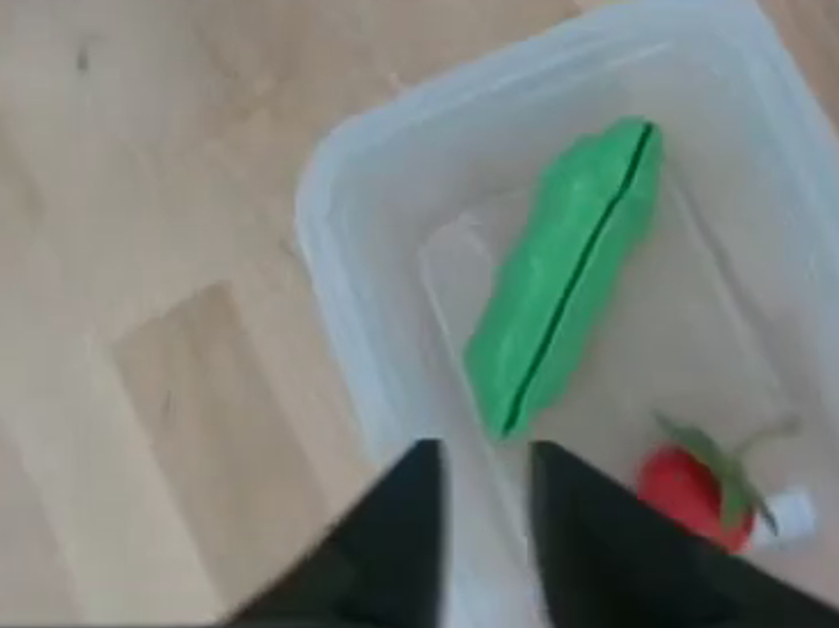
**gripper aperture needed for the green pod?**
Approximately 0.028 m

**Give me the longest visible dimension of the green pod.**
Approximately 0.088 m

